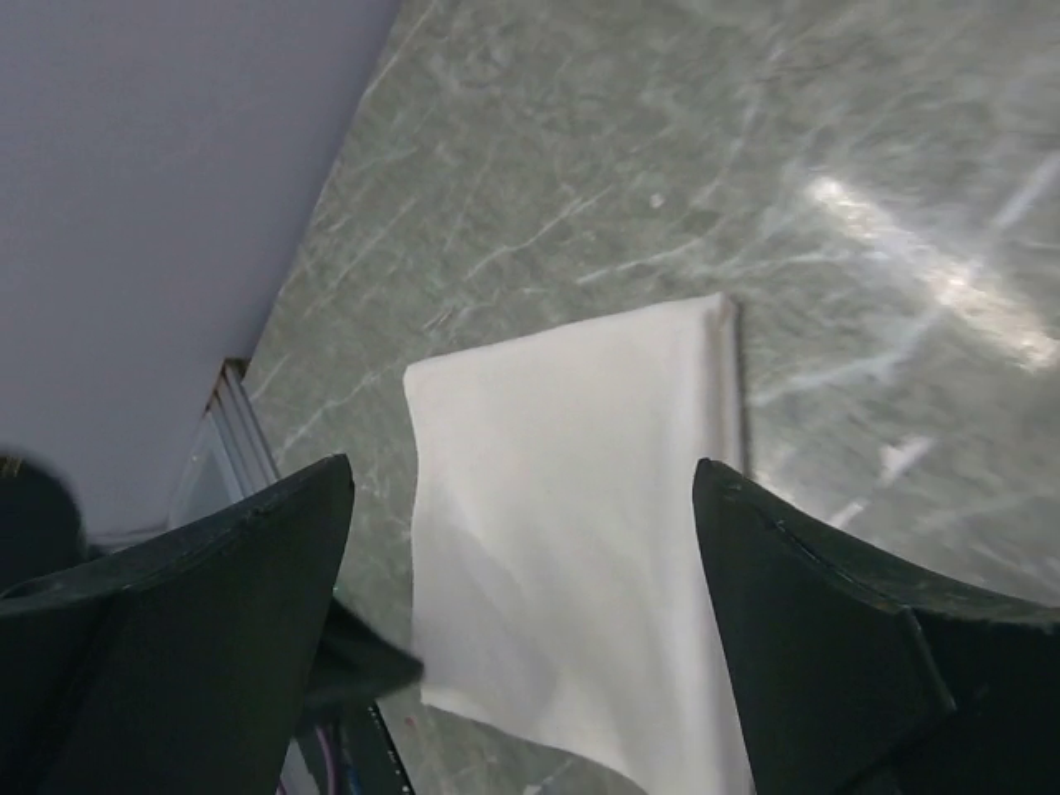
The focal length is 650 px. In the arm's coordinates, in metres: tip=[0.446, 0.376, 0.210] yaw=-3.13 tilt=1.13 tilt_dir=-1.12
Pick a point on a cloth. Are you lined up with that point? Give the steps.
Cloth: pixel (565, 630)
Going straight down, the gripper lands at: (822, 463)
Offset right in the picture ≈ -0.148 m
Offset up in the picture ≈ -0.099 m
Picture right, in the arm's axes = (cos(yaw), sin(yaw)) = (cos(-3.13), sin(-3.13)) = (-1.000, -0.012)
Picture up, in the arm's axes = (-sin(yaw), cos(yaw)) = (0.012, -1.000)
Move = offset right × picture right + offset up × picture up = -0.148 × (-1.000, -0.012) + (-0.099) × (0.012, -1.000) = (0.147, 0.101) m
Target = tip + move = (0.446, 0.376) + (0.147, 0.101) = (0.593, 0.477) m
Length of the move = √(0.147² + 0.101²) = 0.178 m
Lined up (within 0.02 m)? 0.178 ≥ 0.02, so no
